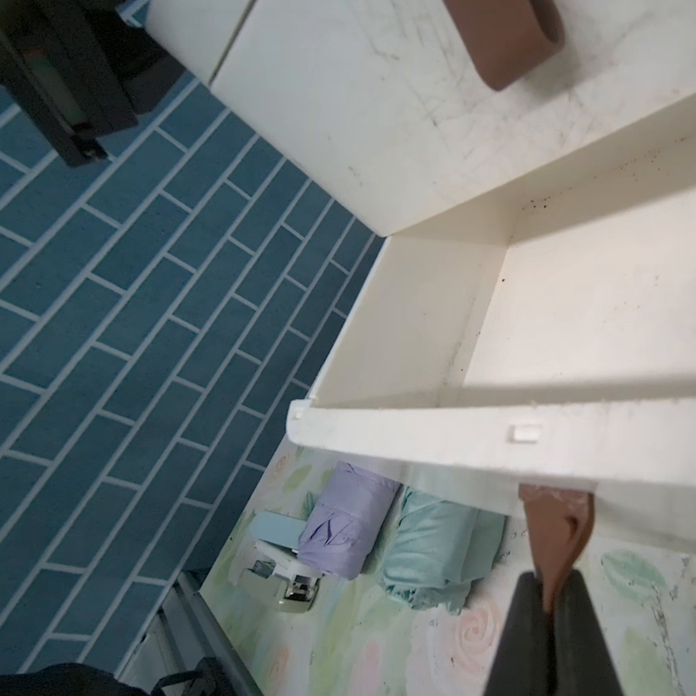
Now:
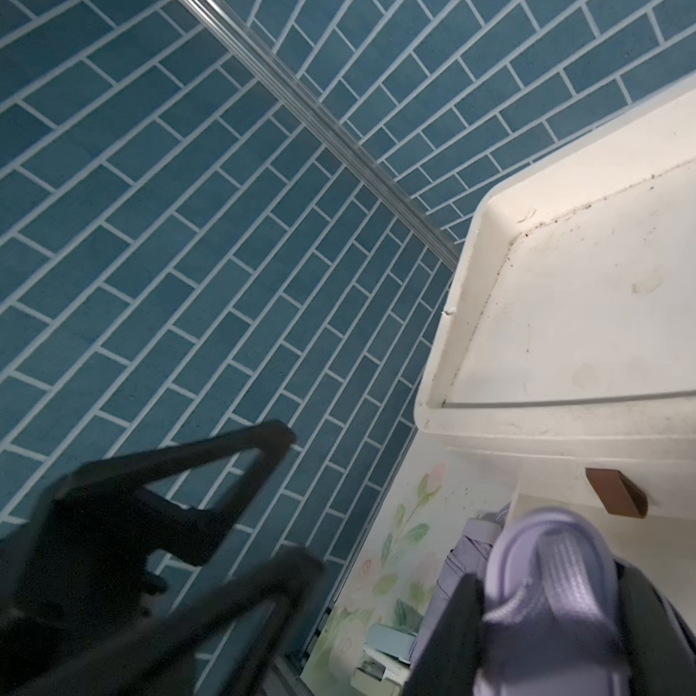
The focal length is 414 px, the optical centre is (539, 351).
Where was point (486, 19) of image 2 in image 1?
out of view
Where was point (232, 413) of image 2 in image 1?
[92, 273]
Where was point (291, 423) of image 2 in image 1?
[182, 296]
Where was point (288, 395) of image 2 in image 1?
[177, 261]
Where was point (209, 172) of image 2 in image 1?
out of view
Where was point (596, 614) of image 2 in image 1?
moved
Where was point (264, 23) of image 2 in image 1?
out of view
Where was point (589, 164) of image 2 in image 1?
out of view
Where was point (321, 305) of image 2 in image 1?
[219, 155]
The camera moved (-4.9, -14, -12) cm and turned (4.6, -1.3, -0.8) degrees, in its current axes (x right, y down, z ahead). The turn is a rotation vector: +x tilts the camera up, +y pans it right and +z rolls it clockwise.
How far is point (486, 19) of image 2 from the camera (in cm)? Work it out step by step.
Match in image 1: out of view, so can't triangulate
Depth by eye ≈ 52.1 cm
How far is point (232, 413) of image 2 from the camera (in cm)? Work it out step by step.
Match in image 1: (92, 273)
Lens distortion: small
Without the rotation = (92, 273) rotated by (-4.6, 1.3, 0.8) degrees = (118, 302)
Disparity in x = 118 - 232 = -114 px
Pixels from centre = 118 - 539 = -421 px
Depth = (focal length · move right - pixels from centre · move ahead) / disparity = (414 · (-4.9) - (-421) · (-12)) / (-114) = (-2028.6 - 5052) / (-114) = -7080.6 / (-114) = 62.1 cm
